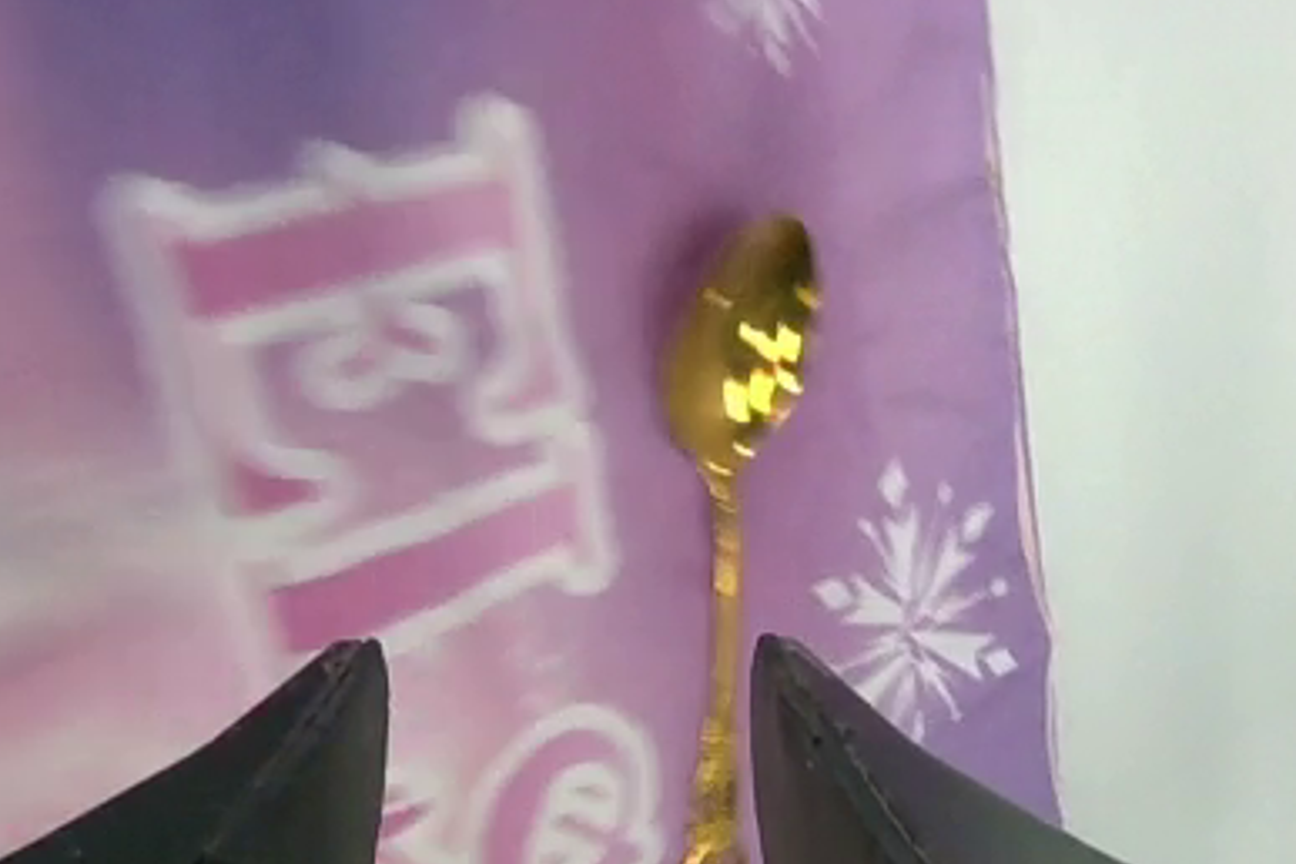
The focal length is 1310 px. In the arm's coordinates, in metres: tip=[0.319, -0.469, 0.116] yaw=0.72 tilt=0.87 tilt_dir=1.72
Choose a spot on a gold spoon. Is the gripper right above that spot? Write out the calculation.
Gold spoon: pixel (731, 376)
Where the gripper would land: (282, 540)
Error right in the image ≈ 0.086 m
Error up in the image ≈ 0.025 m
Image right, in the arm's axes = (cos(yaw), sin(yaw)) = (cos(0.72), sin(0.72)) = (0.752, 0.659)
Image up, in the arm's axes = (-sin(yaw), cos(yaw)) = (-0.659, 0.752)
Move = error right * image right + error up * image up = 0.086 * (0.752, 0.659) + 0.025 * (-0.659, 0.752) = (0.048, 0.075) m
Goal = tip + move = (0.319, -0.469) + (0.048, 0.075) = (0.367, -0.394) m
Length of the move = sqrt(0.048^2 + 0.075^2) = 0.089 m
Lined up (within 0.02 m)? 0.089 >= 0.02, so no
